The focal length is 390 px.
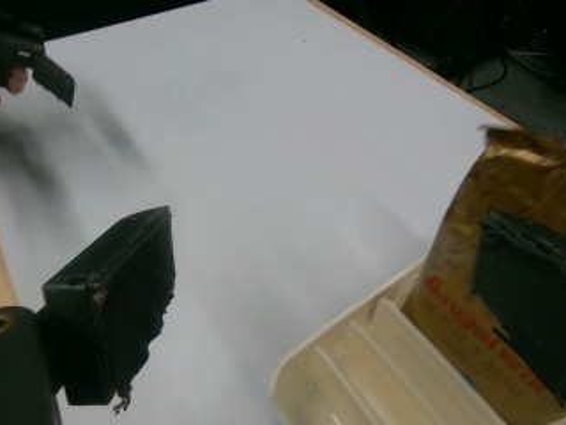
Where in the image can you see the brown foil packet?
(504, 186)

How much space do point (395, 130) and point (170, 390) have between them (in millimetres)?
333

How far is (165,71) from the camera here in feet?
1.566

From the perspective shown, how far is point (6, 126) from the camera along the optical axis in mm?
404

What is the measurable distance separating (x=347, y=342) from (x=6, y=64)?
0.329m

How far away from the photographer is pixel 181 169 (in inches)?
14.74

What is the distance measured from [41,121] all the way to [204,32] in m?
0.250

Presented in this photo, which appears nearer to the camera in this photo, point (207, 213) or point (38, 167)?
point (207, 213)

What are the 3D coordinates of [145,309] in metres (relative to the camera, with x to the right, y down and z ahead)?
(-0.028, 0.020, 0.079)

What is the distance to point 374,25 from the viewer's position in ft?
5.736

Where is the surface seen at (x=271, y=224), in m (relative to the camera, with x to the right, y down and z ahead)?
(-0.010, 0.010, 0.337)

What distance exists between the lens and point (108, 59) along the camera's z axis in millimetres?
492

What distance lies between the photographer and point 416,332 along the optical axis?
0.702 ft

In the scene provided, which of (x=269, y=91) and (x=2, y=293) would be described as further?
(x=269, y=91)

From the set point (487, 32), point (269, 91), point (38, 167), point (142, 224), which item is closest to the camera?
point (142, 224)

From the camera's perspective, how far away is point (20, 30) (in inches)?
12.10

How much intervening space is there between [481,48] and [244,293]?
1.780 meters

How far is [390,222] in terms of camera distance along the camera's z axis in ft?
1.122
